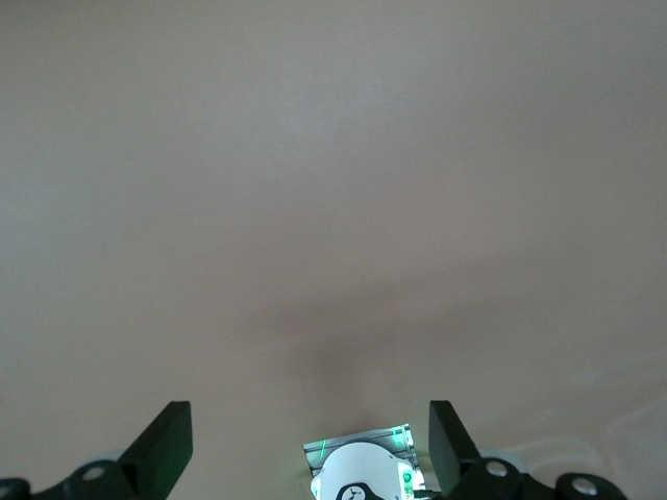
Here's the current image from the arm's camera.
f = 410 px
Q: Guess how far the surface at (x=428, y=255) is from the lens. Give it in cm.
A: Somewhere near 64.5 centimeters.
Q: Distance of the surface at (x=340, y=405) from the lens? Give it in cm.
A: About 70.4 centimeters from the camera.
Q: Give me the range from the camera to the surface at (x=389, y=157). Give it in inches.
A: Close to 24.3 inches.
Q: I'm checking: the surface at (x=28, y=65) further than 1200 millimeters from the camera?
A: no
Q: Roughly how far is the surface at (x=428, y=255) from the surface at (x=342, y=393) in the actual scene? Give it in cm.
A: About 28.0 centimeters, straight-line.
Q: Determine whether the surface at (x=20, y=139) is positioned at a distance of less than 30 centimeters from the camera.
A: no
